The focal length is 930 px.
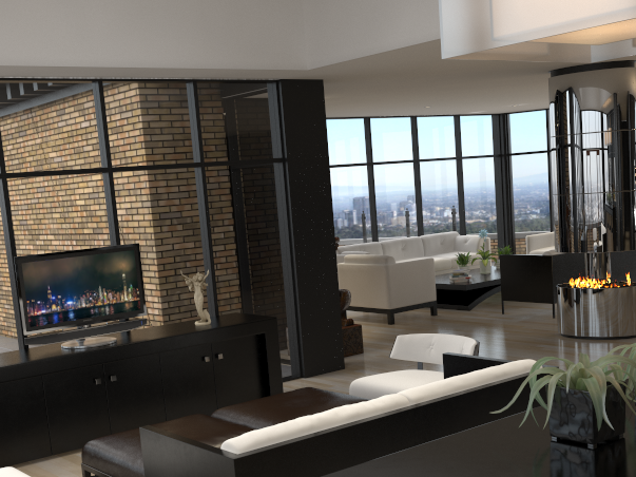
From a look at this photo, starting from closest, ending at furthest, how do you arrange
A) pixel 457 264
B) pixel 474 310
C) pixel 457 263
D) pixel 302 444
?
pixel 302 444
pixel 474 310
pixel 457 263
pixel 457 264

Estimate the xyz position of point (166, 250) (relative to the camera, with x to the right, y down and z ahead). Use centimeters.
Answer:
(-128, 11, 790)

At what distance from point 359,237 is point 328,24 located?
691 cm

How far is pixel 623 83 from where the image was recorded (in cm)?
920

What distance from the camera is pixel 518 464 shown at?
2255 millimetres

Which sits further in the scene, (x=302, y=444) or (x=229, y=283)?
(x=229, y=283)

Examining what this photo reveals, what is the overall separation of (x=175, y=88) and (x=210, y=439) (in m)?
3.85

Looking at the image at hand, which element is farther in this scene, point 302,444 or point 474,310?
point 474,310

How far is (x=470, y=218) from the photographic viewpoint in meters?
15.9

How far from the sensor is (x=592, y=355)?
28.5 ft

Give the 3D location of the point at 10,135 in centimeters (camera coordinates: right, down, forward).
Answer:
(-231, -76, 711)

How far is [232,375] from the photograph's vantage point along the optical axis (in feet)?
24.5

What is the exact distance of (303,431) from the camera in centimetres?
388

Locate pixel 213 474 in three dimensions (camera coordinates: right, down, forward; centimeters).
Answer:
(-43, 96, 374)

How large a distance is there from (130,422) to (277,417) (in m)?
1.98

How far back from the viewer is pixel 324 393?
5852mm

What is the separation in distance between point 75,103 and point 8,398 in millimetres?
2405

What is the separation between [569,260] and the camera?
439 inches

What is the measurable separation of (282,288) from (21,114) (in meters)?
2.77

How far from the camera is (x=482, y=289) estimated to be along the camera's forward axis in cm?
1248

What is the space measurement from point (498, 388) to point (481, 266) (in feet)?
28.7

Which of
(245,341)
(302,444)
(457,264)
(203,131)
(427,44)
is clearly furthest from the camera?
(457,264)
